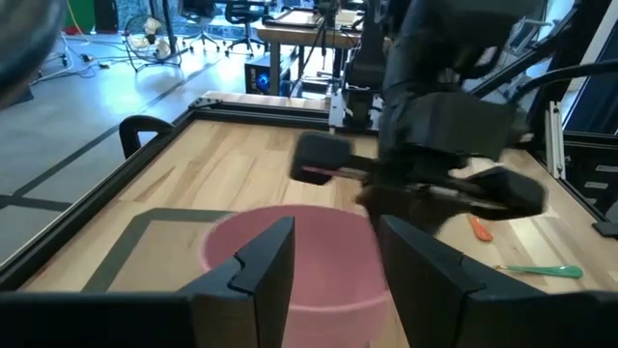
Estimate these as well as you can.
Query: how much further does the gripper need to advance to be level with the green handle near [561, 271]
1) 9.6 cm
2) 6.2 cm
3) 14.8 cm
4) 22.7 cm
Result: 4
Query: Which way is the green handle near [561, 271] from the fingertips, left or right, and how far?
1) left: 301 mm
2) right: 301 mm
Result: 2
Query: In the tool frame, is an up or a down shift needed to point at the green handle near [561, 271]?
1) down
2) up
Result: 1
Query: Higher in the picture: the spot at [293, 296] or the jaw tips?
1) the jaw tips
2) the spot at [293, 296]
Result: 1
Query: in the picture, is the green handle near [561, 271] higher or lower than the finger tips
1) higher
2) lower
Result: 2
